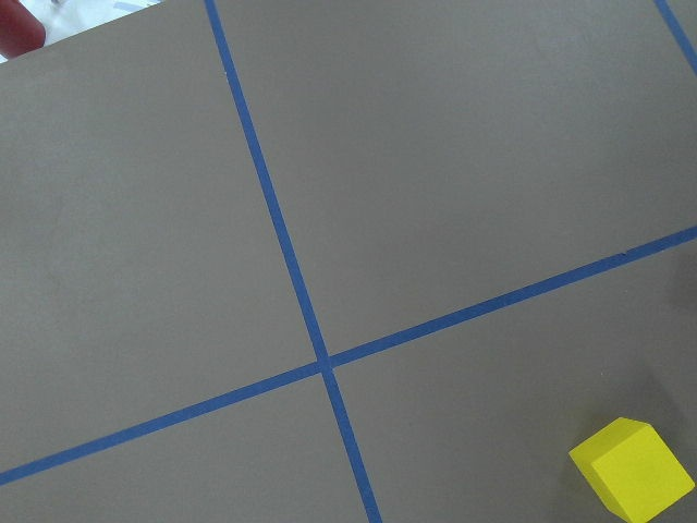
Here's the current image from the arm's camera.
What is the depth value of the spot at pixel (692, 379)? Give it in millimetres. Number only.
401
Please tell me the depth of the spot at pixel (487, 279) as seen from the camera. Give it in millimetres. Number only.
433
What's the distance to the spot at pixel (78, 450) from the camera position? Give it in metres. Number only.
0.435
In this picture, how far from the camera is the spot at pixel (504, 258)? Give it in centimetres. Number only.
43.5
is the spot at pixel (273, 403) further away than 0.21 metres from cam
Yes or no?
yes
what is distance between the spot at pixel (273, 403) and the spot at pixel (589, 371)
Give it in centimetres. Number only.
26.1
